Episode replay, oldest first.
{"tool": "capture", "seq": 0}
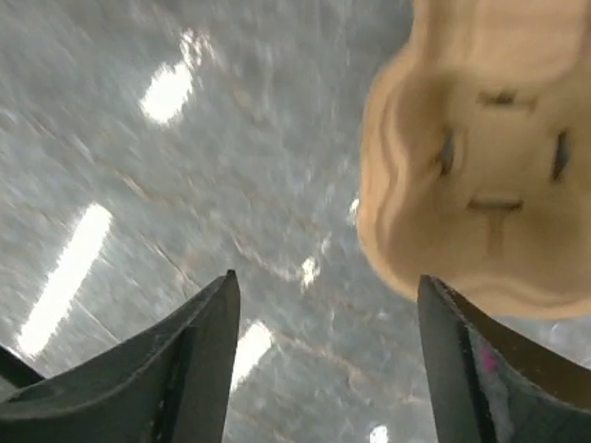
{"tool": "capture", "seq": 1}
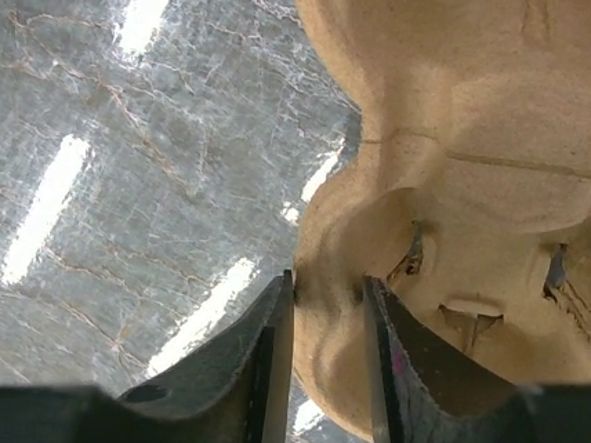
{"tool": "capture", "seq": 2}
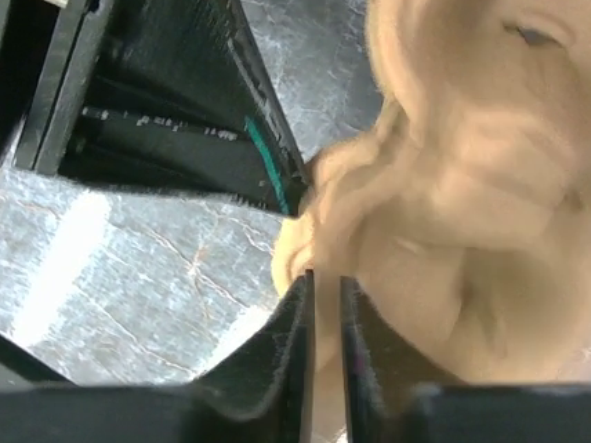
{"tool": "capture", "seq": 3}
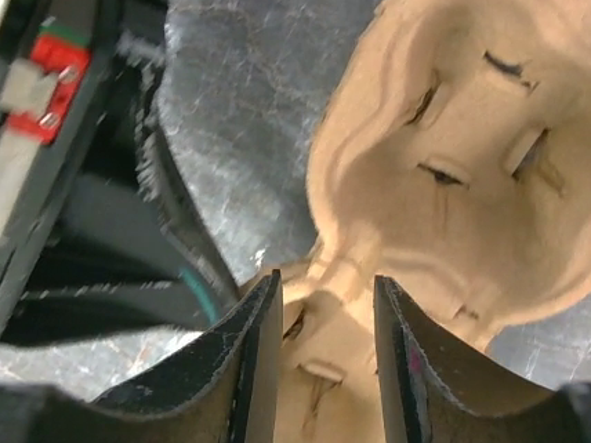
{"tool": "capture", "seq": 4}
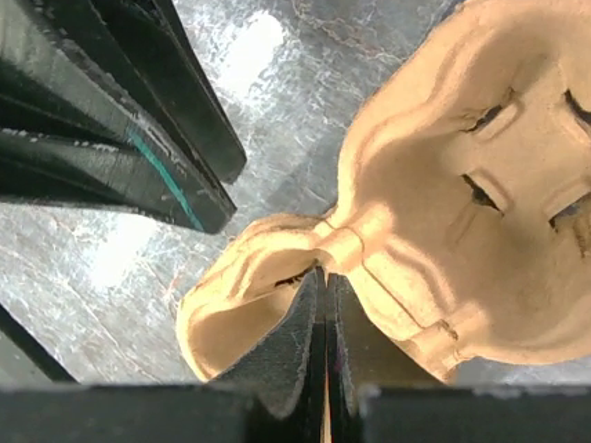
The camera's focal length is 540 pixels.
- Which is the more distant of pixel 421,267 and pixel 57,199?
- pixel 421,267
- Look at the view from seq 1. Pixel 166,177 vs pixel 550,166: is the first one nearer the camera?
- no
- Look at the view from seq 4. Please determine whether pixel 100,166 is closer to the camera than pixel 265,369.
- no
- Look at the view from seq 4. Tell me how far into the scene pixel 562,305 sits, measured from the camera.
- about 16.7 centimetres
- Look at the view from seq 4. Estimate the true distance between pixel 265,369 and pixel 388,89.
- about 9.8 centimetres
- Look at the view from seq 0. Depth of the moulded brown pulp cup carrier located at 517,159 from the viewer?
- about 21.7 centimetres
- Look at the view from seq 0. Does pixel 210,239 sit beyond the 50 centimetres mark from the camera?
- no
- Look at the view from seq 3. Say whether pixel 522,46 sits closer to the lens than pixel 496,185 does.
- yes
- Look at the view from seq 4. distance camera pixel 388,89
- about 15.5 centimetres
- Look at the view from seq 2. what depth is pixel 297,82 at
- about 24.3 centimetres
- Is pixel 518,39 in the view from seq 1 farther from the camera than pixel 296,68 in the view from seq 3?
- no
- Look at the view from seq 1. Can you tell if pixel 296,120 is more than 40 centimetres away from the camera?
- no
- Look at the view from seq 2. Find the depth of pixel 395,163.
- about 17.0 centimetres
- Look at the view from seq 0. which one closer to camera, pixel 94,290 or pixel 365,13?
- pixel 365,13
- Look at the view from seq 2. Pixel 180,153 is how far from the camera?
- about 15.8 centimetres
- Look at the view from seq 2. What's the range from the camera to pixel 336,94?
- about 24.1 centimetres
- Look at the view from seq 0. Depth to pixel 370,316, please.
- about 27.9 centimetres
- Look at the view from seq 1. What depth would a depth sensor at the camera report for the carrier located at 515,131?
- about 11.0 centimetres
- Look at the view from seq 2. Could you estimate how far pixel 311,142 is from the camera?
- about 25.4 centimetres
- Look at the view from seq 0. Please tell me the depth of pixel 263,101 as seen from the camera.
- about 25.0 centimetres
